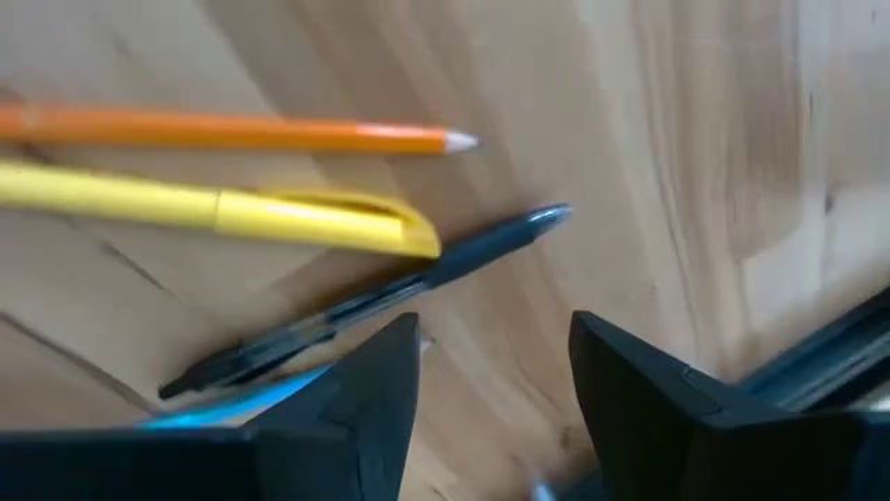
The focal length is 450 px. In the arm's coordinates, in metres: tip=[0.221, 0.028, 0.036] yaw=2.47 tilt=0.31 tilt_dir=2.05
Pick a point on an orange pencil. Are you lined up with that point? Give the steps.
Orange pencil: pixel (238, 132)
Spot straight below the gripper: (447, 247)
Gap right in the picture ≈ -0.054 m
Gap up in the picture ≈ 0.041 m
Picture right, in the arm's axes = (cos(yaw), sin(yaw)) = (cos(2.47), sin(2.47)) = (-0.783, 0.622)
Picture up, in the arm's axes = (-sin(yaw), cos(yaw)) = (-0.622, -0.783)
Move = gap right · picture right + gap up · picture up = -0.054 · (-0.783, 0.622) + 0.041 · (-0.622, -0.783) = (0.017, -0.066) m
Target = tip + move = (0.221, 0.028) + (0.017, -0.066) = (0.238, -0.038) m
Distance to move = √(0.017² + (-0.066)²) = 0.068 m
Lined up (within 0.02 m)? 0.068 ≥ 0.02, so no
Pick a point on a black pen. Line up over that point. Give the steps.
Black pen: pixel (376, 301)
Spot straight below the gripper: (447, 247)
Gap right in the picture ≈ -0.024 m
Gap up in the picture ≈ -0.016 m
Picture right, in the arm's axes = (cos(yaw), sin(yaw)) = (cos(2.47), sin(2.47)) = (-0.783, 0.622)
Picture up, in the arm's axes = (-sin(yaw), cos(yaw)) = (-0.622, -0.783)
Move = gap right · picture right + gap up · picture up = -0.024 · (-0.783, 0.622) + (-0.016) · (-0.622, -0.783) = (0.029, -0.002) m
Target = tip + move = (0.221, 0.028) + (0.029, -0.002) = (0.250, 0.026) m
Distance to move = √(0.029² + (-0.002)²) = 0.029 m
Already lined up (within 0.02 m)? 0.029 ≥ 0.02, so no
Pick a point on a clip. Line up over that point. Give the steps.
Clip: pixel (223, 209)
Spot straight below the gripper: (447, 247)
Gap right in the picture ≈ -0.061 m
Gap up in the picture ≈ 0.023 m
Picture right, in the arm's axes = (cos(yaw), sin(yaw)) = (cos(2.47), sin(2.47)) = (-0.783, 0.622)
Picture up, in the arm's axes = (-sin(yaw), cos(yaw)) = (-0.622, -0.783)
Move = gap right · picture right + gap up · picture up = -0.061 · (-0.783, 0.622) + 0.023 · (-0.622, -0.783) = (0.033, -0.056) m
Target = tip + move = (0.221, 0.028) + (0.033, -0.056) = (0.254, -0.028) m
Distance to move = √(0.033² + (-0.056)²) = 0.065 m
Already lined up (within 0.02 m)? 0.065 ≥ 0.02, so no
